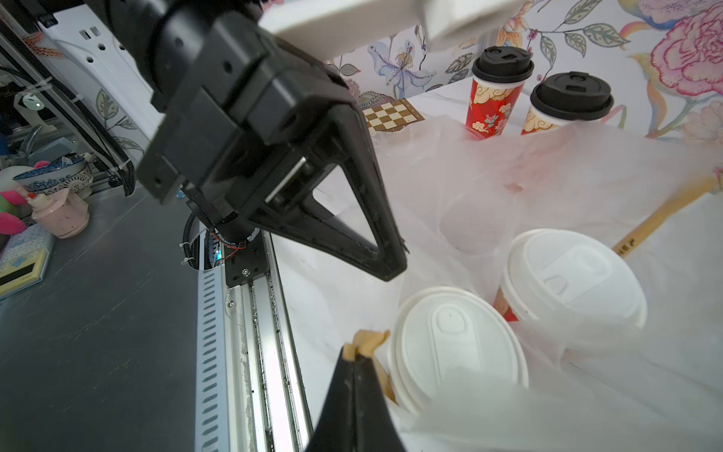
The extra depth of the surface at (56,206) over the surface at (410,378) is 0.325 metres.
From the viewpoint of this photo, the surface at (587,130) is 0.329 metres away.
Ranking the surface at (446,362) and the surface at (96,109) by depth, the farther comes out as the surface at (96,109).
